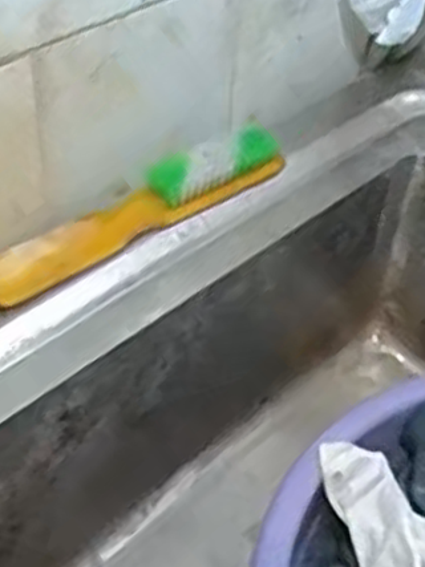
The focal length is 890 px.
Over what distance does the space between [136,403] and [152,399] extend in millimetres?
17

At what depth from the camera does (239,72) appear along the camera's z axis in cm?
59.0

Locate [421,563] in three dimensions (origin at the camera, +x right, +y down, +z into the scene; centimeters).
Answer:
(10.3, 13.6, 44.4)

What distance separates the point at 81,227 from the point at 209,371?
0.471 ft

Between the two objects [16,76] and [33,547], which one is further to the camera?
[33,547]

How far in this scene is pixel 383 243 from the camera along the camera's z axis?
2.197 feet

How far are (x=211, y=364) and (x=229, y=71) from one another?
7.73 inches

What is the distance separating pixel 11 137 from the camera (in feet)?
1.571

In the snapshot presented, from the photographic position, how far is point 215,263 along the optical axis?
1.743ft

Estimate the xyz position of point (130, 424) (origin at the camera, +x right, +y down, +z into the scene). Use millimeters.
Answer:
(-51, 87, 563)

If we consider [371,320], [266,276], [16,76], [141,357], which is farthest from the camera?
[371,320]

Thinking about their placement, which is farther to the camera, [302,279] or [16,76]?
[302,279]

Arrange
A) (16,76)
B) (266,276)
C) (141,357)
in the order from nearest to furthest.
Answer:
1. (16,76)
2. (141,357)
3. (266,276)

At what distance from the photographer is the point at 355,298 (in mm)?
694

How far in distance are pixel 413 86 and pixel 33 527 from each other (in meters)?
0.409

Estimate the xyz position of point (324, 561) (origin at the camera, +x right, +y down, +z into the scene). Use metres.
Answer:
(0.063, 0.154, 0.509)

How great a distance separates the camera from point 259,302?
0.593 m

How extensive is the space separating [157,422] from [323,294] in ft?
0.545

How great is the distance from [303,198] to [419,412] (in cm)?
15.3

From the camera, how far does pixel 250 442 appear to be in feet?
2.207

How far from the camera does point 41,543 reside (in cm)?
55.7

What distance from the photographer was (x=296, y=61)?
0.622 m

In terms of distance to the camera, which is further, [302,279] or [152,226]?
[302,279]
